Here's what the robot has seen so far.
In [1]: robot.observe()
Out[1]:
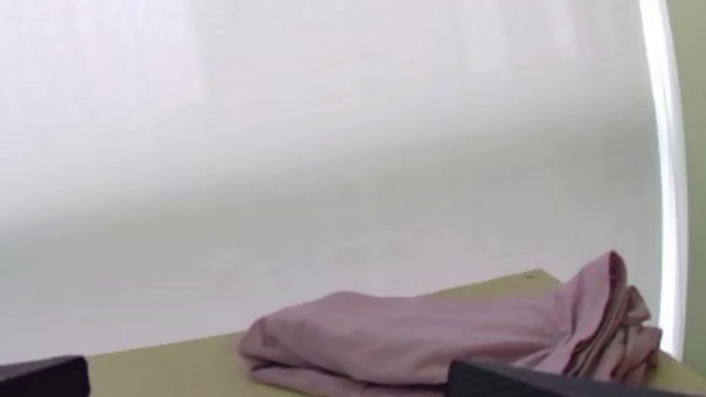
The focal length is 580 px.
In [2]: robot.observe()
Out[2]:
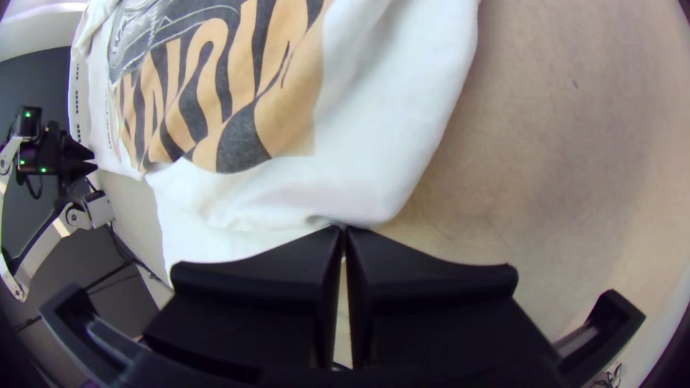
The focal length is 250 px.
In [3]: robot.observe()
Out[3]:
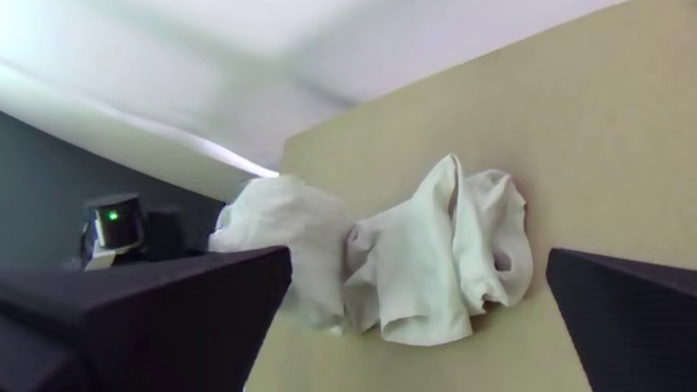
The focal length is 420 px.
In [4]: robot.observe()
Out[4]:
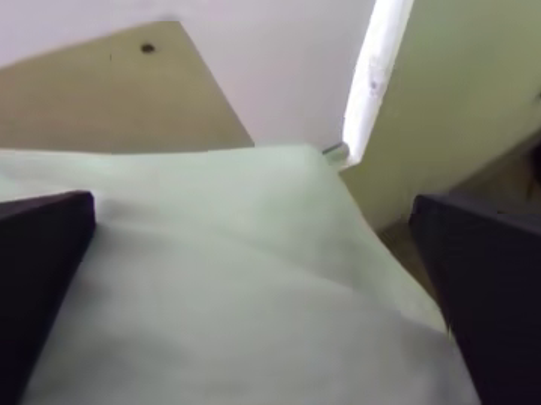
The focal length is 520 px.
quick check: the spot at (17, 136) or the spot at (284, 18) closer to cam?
spot at (17, 136)
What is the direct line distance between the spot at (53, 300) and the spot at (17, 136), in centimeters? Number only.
13.3
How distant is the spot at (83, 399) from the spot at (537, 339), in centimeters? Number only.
8.2
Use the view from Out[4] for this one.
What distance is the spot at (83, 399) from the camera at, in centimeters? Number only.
9.4
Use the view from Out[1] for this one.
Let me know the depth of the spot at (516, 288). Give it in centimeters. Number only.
54.2
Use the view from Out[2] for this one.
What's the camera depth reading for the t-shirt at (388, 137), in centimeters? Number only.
9.1
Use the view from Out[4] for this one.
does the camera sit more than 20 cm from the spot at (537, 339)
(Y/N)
N
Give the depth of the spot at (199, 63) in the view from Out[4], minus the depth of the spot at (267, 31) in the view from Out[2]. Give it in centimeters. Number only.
13.3
